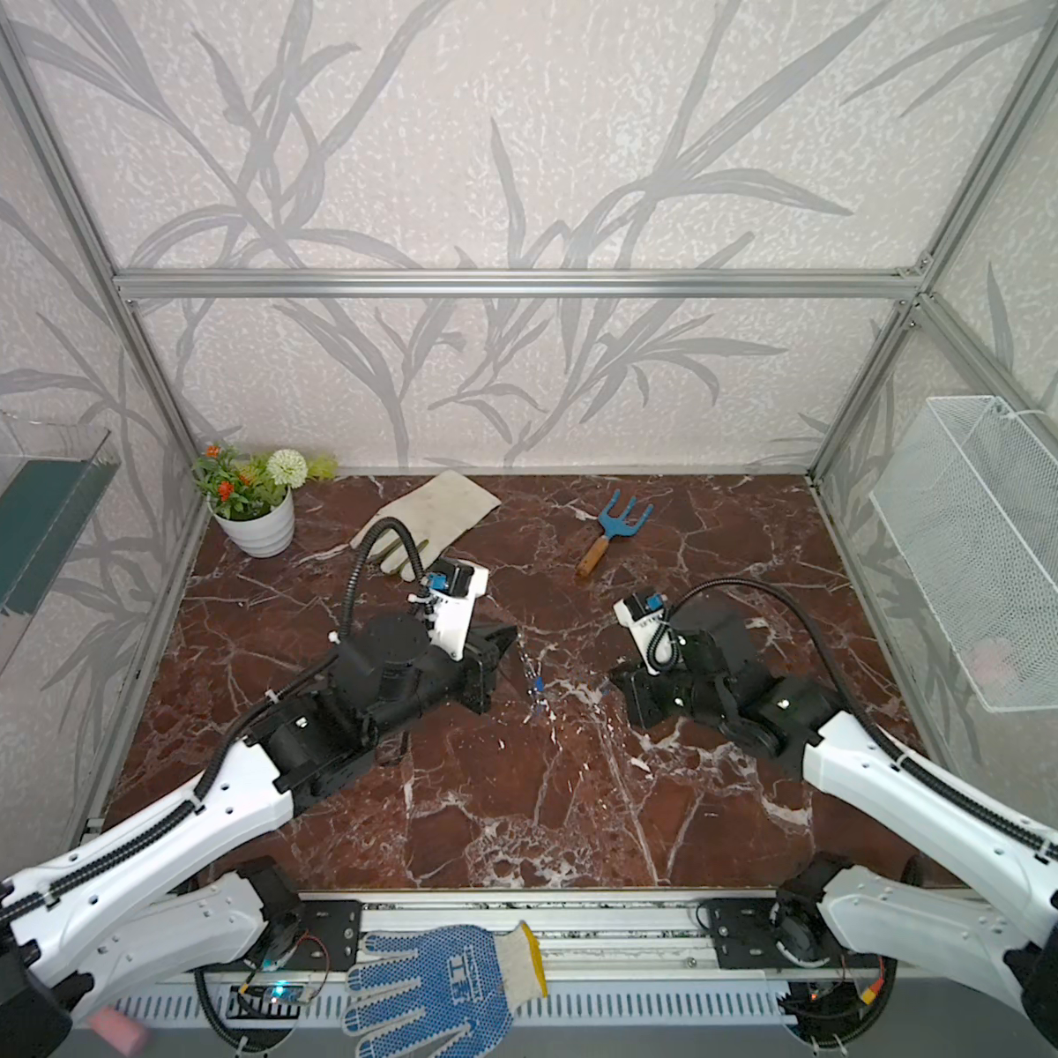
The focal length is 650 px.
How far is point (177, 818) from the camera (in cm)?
45.8
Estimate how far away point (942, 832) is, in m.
0.469
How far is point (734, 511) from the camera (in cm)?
119.6
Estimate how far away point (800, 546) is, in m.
1.134
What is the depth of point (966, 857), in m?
0.460
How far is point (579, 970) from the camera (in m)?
0.737
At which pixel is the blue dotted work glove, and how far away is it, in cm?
(476, 978), 72.1 cm
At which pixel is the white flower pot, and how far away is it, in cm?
(270, 533), 105.9 cm
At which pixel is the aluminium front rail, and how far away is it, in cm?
(626, 978), 73.1 cm
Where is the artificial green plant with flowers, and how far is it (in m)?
(232, 492), 0.995 m
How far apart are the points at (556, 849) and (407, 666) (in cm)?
43.1
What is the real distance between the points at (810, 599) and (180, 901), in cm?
97.0
